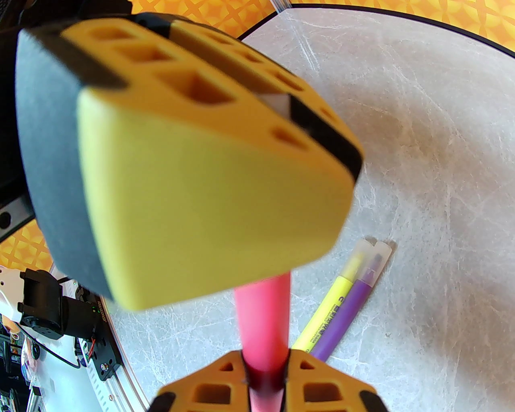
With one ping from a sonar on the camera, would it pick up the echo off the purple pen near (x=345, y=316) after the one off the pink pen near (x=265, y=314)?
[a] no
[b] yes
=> [b]
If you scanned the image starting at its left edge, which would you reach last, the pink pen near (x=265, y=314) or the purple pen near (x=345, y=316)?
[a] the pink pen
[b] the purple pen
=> [b]
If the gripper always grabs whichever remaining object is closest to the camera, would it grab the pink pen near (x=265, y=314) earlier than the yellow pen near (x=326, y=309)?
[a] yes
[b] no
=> [a]
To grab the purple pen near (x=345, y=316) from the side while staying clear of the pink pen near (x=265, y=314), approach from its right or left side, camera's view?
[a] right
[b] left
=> [a]
